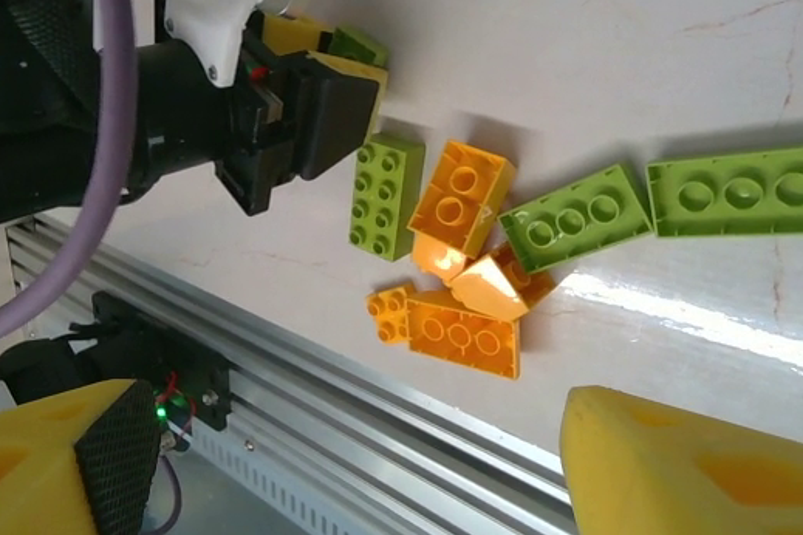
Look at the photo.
The green lego at <775, 190> - right of the hand or not? (yes/no)

yes

Given the gripper's current pointing direction, how far ahead of the fingertips is the green lego at <775, 190>, in m? Use a full sentence.

Only counting the approach direction, the green lego at <775, 190> is forward of the fingertip plane by 0.127 meters.

